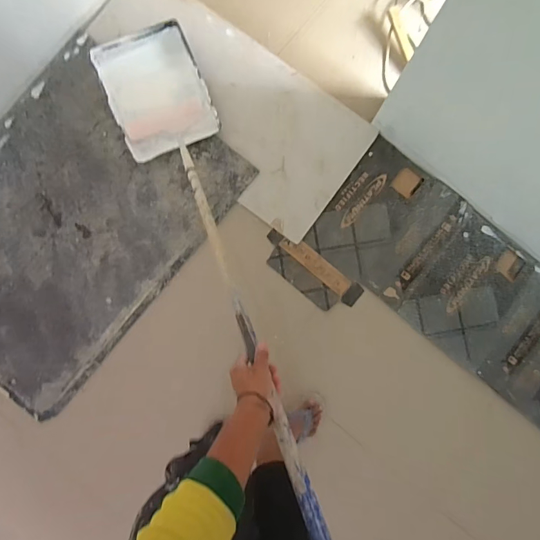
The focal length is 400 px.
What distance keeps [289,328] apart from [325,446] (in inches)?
14.45

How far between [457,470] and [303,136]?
114.2 cm

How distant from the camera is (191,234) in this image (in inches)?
48.36

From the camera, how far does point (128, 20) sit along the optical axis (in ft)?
4.220

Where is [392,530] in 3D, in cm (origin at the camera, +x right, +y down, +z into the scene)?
(37.4, 79.8, 121.9)

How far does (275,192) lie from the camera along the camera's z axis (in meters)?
1.247

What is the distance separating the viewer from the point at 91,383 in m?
1.240

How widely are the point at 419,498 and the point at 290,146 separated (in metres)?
1.165

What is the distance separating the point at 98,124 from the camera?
1.262m

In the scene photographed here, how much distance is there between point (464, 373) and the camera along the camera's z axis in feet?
3.987

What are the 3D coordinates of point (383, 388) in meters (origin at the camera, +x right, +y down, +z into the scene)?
(0.348, 0.361, 1.211)

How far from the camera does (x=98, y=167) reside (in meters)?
1.256

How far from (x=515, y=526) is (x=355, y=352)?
71.9 cm

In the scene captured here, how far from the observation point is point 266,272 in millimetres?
1246

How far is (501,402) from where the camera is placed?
1.224 m

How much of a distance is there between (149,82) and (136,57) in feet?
0.276

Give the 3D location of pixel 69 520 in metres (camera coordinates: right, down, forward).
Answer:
(-0.613, 0.770, 1.242)

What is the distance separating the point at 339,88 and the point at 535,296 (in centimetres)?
90.5
